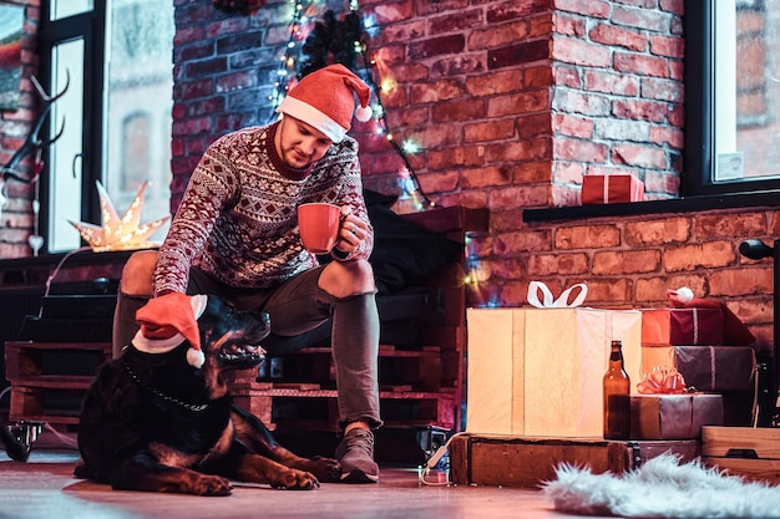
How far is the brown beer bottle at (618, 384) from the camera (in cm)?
336.3
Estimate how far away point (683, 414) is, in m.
3.395
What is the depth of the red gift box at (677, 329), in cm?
379.3
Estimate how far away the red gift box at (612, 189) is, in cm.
426.6
